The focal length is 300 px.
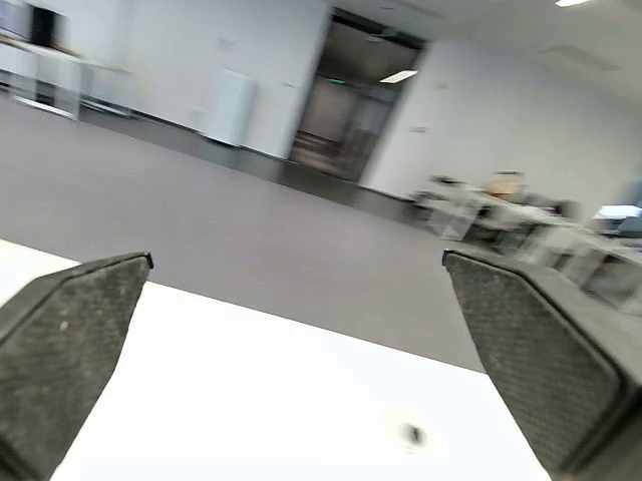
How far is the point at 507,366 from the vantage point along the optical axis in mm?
77

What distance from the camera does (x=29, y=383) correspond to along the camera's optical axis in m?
0.065

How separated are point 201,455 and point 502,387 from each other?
27.4cm

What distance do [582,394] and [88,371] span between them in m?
0.115

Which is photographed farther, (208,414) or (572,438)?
(208,414)

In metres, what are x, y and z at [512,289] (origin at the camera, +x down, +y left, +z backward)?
(0.009, -0.048, -0.075)

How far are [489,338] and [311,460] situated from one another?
0.275 meters

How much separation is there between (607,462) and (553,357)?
0.022 metres

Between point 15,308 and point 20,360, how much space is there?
0.011 meters

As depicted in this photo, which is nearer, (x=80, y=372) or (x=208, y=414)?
(x=80, y=372)

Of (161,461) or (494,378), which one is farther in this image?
(161,461)

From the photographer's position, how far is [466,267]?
0.093m

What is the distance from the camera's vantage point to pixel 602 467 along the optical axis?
0.202 ft

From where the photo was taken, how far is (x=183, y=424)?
281mm

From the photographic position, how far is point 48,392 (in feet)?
0.225

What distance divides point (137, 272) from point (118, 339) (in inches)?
0.83

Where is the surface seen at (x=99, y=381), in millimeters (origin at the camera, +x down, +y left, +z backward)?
(35, 59, -82)

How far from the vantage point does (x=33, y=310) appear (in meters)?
0.066

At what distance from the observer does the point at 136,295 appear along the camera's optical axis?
0.327 ft

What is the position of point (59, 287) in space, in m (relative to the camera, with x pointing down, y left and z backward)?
(0.008, 0.061, -0.072)

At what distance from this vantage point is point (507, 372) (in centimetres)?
7.7
